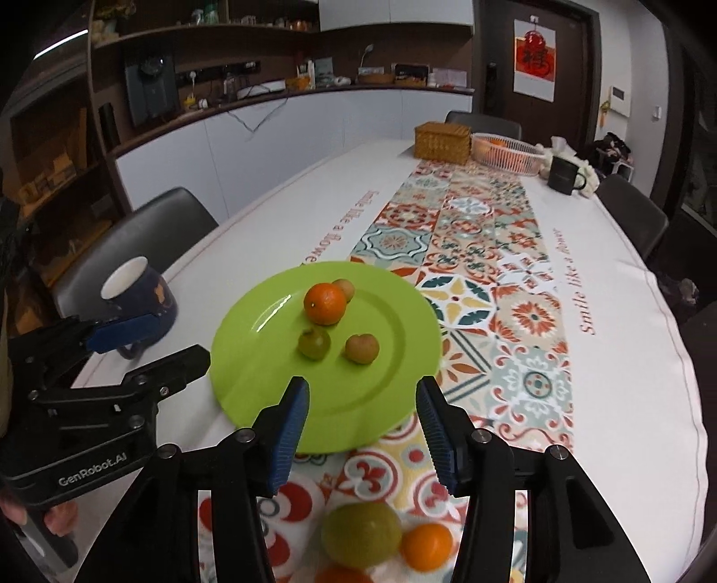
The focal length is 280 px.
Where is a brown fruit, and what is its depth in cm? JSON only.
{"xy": [362, 347], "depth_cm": 23.1}
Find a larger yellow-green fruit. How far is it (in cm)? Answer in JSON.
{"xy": [359, 535], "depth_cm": 11.4}
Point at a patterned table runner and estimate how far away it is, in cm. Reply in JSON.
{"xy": [459, 231], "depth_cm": 40.4}
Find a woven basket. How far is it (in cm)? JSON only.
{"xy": [444, 142], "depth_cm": 65.0}
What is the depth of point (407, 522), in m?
0.149
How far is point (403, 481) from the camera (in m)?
0.172
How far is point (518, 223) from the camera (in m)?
0.430
